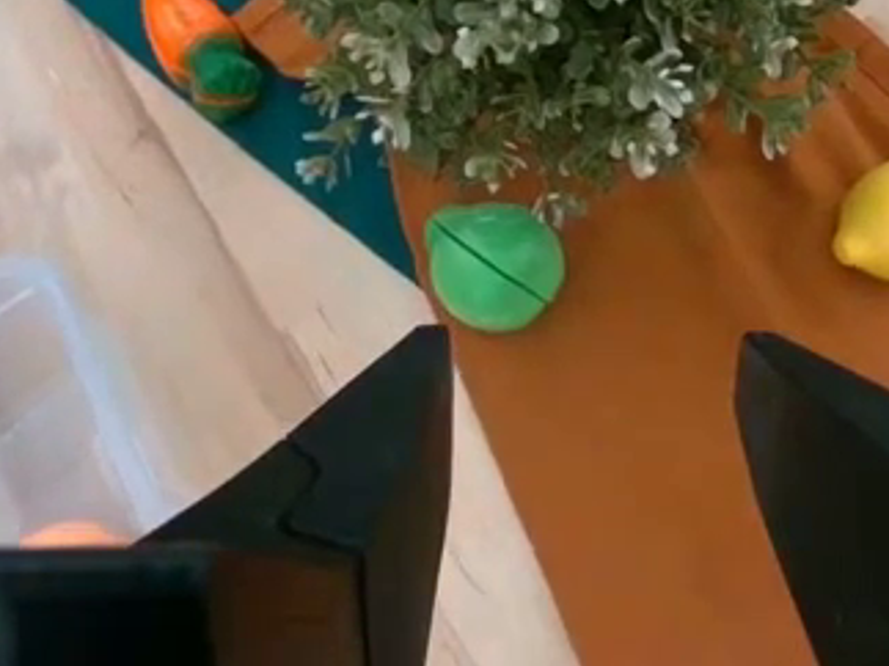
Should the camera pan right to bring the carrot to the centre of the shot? no
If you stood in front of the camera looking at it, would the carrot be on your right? yes
